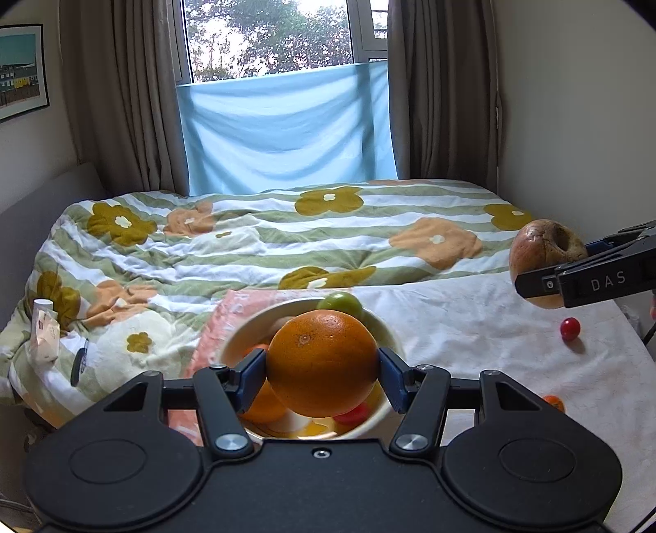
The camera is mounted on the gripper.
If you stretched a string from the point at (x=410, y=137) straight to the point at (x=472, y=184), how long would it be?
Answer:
0.4 m.
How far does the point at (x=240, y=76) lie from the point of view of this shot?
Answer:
1.3 m.
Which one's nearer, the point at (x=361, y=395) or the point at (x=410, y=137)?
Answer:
The point at (x=361, y=395).
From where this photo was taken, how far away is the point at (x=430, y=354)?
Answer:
0.3 m.
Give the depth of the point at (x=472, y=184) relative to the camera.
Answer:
1.3 m.
